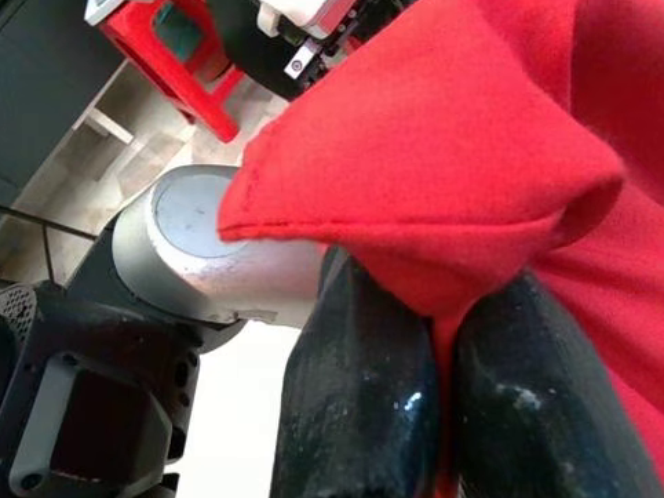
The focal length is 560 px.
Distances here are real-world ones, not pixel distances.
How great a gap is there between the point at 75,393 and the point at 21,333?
0.093 ft

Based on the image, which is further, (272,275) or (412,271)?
(272,275)

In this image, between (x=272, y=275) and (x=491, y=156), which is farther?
(x=272, y=275)

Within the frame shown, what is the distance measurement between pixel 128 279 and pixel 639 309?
0.23 meters

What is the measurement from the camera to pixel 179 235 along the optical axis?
0.871 ft

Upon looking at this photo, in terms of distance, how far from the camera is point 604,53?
3.14 inches

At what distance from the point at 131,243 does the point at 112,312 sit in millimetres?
37

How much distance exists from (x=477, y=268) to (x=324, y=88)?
0.102 feet

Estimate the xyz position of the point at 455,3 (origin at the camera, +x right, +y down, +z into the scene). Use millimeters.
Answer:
(15, -30, 66)

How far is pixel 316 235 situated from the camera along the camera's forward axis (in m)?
0.06

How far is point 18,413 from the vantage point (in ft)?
0.57

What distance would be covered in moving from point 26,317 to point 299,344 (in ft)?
0.53

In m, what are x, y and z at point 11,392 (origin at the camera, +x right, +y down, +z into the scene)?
(-0.098, 0.044, 0.175)

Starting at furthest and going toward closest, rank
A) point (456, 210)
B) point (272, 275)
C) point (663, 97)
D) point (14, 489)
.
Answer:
1. point (272, 275)
2. point (14, 489)
3. point (663, 97)
4. point (456, 210)

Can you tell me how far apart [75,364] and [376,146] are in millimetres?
168

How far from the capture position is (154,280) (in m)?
0.27

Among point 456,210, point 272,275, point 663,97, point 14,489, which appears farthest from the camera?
point 272,275

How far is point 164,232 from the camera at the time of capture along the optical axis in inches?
10.42

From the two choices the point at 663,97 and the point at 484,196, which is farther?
the point at 663,97

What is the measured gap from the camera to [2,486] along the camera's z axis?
0.535ft

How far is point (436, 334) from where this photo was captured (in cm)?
6.1

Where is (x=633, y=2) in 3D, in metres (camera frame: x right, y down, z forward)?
(0.044, -0.036, 0.079)

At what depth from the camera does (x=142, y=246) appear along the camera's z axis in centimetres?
26.8
